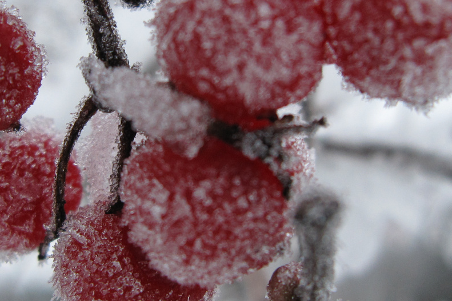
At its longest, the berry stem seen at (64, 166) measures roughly 1.0 centimetres.
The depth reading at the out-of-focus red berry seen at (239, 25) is 2.9 centimetres.
